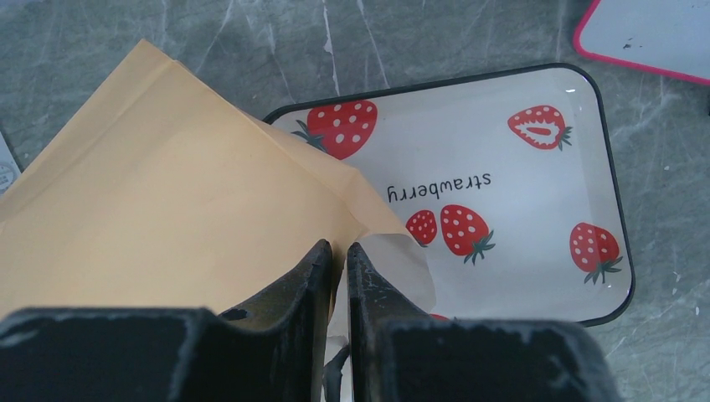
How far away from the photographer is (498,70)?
1.221 ft

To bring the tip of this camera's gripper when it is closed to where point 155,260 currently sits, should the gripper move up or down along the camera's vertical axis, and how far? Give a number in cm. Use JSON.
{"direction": "down", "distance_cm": 2.9}

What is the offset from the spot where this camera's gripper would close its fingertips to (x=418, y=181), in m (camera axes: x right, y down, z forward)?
(0.072, -0.040, 0.221)

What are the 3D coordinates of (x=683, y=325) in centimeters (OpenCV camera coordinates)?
(34.7, 12.8, 37.6)

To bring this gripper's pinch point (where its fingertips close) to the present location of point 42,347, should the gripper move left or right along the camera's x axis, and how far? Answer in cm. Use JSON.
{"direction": "left", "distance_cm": 2.2}

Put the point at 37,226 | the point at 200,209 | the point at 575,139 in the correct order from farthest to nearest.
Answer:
the point at 575,139 > the point at 37,226 > the point at 200,209

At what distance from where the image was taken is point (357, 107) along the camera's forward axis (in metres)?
0.362

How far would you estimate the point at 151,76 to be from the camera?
343 millimetres

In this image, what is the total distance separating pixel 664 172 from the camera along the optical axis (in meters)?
0.380

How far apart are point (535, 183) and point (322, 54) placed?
25.8 centimetres

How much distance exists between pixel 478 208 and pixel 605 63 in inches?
8.25

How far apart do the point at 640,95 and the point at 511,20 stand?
16.1 centimetres

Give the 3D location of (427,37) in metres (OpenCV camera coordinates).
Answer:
(0.077, -0.173, 0.376)

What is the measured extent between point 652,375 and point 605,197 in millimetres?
193

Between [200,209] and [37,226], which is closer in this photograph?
[200,209]

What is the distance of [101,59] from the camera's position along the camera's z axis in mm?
363

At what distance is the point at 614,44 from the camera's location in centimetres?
35.9

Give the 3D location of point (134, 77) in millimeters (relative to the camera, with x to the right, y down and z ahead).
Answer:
(-212, -121, 345)

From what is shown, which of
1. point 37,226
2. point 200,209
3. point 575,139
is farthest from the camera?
point 575,139

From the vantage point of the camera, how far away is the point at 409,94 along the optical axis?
0.369m

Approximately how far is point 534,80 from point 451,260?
0.679ft

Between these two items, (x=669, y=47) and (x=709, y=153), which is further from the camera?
(x=709, y=153)

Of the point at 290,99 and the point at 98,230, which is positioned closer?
the point at 98,230

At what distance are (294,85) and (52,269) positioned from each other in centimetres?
27.8

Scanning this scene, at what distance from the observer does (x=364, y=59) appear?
1.223ft

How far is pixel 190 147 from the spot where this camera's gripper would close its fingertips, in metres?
0.224

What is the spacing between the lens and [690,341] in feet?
1.234
